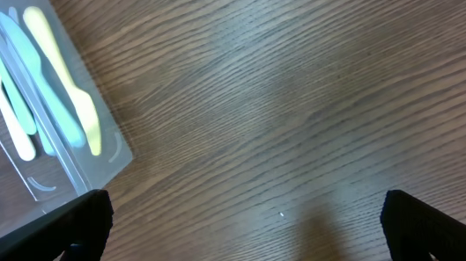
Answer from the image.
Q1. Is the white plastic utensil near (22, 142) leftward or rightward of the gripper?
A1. left

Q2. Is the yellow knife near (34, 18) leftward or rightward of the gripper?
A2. left

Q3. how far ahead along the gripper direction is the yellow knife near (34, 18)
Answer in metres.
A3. 0.240m

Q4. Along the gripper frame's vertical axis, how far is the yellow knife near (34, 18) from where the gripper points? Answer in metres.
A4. 0.027m up

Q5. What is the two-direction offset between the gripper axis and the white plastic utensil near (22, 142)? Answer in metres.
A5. 0.268m to the left, then 0.117m down

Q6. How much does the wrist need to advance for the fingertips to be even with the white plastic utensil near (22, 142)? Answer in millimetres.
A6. 218mm

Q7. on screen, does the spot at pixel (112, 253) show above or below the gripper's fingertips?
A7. below

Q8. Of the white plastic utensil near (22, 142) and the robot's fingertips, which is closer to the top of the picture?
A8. the white plastic utensil near (22, 142)

